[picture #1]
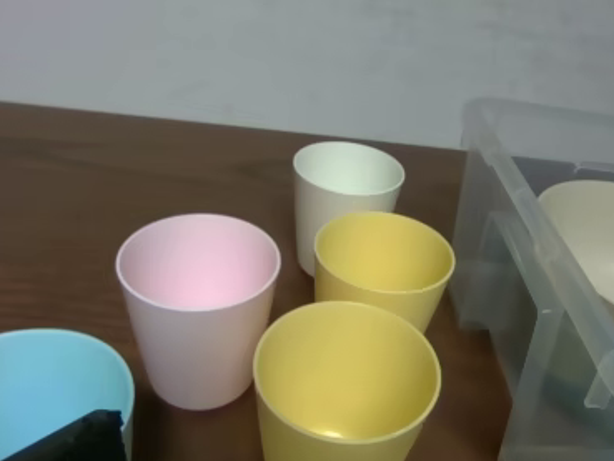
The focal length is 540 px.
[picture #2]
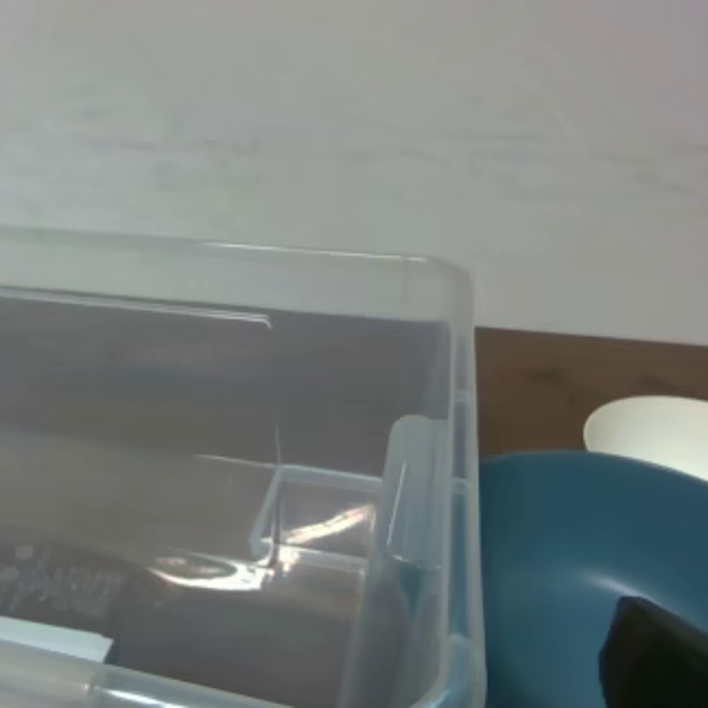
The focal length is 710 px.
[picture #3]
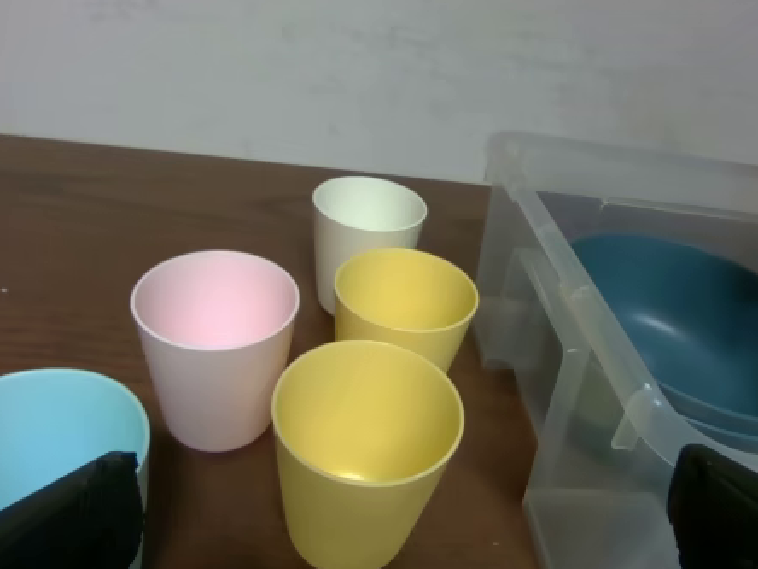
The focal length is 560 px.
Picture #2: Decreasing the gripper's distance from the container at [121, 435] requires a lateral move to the left.
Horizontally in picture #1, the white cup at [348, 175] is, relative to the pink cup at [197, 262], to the right.
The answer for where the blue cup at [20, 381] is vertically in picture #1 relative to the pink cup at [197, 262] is down.
